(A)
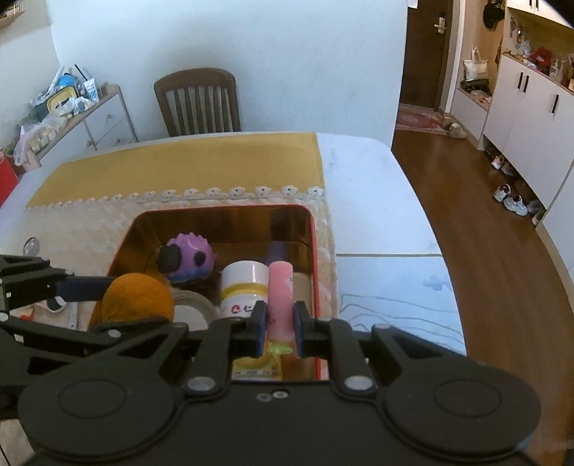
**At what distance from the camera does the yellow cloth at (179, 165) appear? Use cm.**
41.6 cm, roughly.

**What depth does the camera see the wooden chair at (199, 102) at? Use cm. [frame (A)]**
It's about 100.0 cm away.

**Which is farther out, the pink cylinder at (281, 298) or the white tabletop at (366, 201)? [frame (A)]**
The white tabletop lies farther out.

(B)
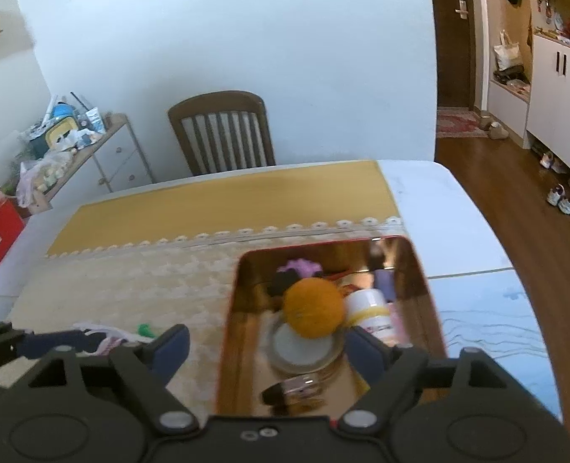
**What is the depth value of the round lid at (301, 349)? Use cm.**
About 26.5 cm from the camera.

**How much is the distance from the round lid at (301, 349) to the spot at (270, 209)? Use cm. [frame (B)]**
Roughly 25.7 cm in a straight line.

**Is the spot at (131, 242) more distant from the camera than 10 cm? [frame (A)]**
yes

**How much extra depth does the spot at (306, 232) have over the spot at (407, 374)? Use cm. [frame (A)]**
My estimate is 19.2 cm.

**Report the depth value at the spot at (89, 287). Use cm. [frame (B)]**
That's 41.8 cm.

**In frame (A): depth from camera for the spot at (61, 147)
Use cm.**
That's 65.9 cm.

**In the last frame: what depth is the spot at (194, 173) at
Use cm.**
Roughly 131.6 cm.

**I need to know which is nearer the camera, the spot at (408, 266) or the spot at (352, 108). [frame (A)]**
The nearer one is the spot at (408, 266).

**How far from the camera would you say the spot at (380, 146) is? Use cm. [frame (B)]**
I'd estimate 124.2 cm.

